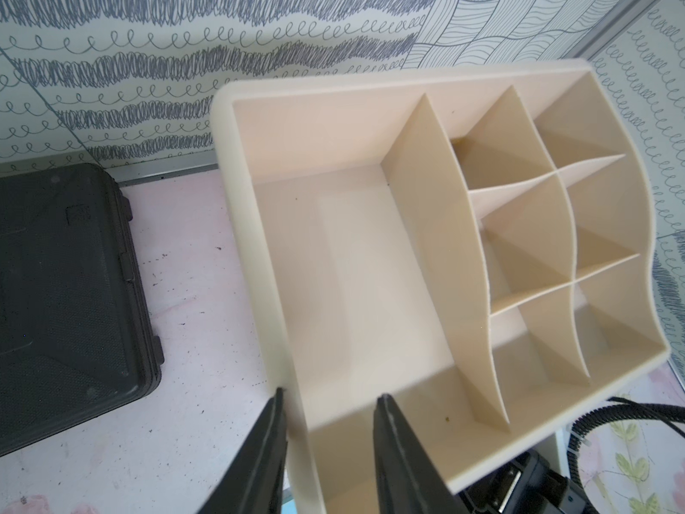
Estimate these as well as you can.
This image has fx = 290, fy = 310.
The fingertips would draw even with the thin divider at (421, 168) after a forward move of 10.0 cm.
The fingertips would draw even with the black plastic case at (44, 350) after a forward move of 12.0 cm.
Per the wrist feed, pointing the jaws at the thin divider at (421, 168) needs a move up.
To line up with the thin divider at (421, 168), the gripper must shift right.
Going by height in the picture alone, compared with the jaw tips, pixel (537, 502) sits lower.
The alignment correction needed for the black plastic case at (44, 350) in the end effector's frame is 24.4 cm to the left and 9.4 cm down.
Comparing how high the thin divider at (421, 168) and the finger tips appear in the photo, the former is higher.
